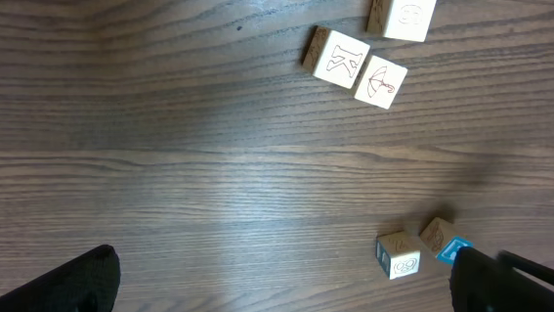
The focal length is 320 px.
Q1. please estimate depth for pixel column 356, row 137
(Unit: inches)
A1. approximately 10.3 in

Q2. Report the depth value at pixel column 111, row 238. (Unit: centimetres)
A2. approximately 26.3 cm

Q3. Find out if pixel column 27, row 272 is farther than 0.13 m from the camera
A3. yes

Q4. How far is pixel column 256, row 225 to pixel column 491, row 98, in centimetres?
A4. approximately 23.4 cm

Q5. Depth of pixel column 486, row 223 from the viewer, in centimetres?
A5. approximately 34.3 cm

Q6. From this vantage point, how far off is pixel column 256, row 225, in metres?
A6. approximately 0.285 m

